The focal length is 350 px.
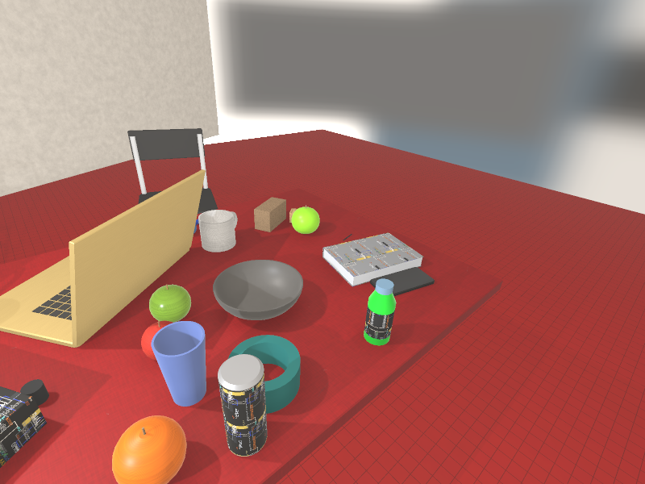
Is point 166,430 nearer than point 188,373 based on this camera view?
Yes

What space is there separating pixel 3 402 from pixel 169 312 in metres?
0.24

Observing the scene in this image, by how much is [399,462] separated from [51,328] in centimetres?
120.7

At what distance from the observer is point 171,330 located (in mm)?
501

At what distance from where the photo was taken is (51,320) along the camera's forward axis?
0.63 meters

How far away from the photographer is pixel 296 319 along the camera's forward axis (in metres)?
0.68

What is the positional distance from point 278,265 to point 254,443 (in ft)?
1.26

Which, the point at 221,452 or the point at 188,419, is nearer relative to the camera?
the point at 221,452

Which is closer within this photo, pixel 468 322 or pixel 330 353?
pixel 330 353

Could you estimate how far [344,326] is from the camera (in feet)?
2.21

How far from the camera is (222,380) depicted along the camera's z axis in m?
0.39

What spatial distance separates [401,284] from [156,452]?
22.07 inches

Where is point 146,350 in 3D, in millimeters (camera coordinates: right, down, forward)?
(-280, 172, 554)

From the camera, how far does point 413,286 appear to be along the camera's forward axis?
785mm

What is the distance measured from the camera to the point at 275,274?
0.77 metres

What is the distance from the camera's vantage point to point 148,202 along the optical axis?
2.020 feet

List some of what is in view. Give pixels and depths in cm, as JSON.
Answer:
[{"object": "mug", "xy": [218, 232], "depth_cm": 87.0}, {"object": "bottle", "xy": [380, 313], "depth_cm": 59.9}, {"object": "bowl", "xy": [258, 289], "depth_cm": 75.6}, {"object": "can", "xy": [243, 403], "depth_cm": 39.8}]

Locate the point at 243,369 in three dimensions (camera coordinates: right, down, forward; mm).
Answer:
(-92, 149, 408)
